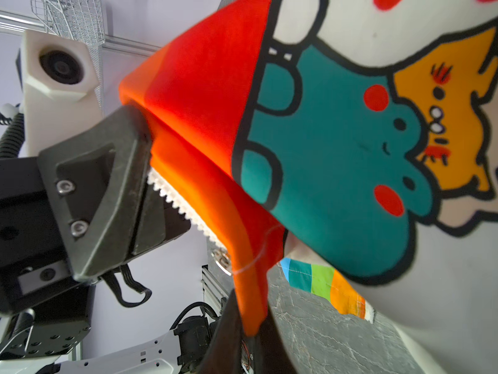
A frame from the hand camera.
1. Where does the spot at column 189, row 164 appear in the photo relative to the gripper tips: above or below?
above
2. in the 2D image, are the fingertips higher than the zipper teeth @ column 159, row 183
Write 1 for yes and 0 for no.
0
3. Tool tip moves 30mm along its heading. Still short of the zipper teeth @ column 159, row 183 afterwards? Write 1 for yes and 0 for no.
0
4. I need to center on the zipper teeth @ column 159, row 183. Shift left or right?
left
